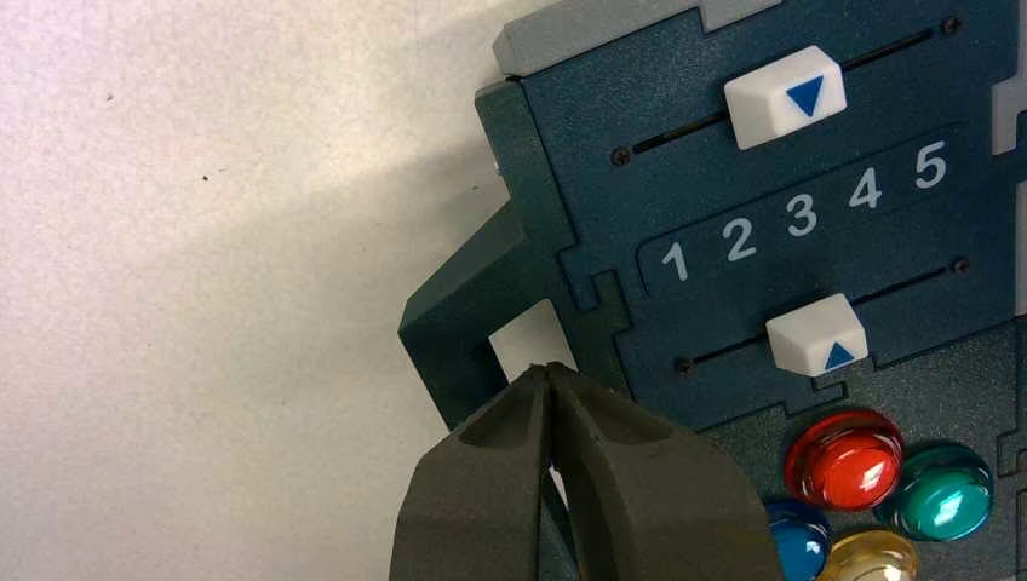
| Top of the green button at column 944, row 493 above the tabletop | 0.098 m. |
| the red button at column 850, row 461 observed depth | 0.138 m. |
